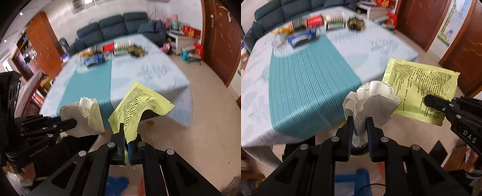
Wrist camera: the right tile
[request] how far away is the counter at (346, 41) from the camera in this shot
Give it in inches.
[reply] Approximately 13.5 inches.
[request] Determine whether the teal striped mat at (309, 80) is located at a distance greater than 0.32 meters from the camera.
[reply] No.
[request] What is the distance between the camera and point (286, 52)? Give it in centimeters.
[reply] Approximately 31.0 centimeters.
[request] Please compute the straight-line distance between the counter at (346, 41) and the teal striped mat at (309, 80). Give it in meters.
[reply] Approximately 0.204 meters.
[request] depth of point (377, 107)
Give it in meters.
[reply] Approximately 0.132 meters.
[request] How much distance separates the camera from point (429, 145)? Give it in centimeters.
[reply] Approximately 90.8 centimeters.
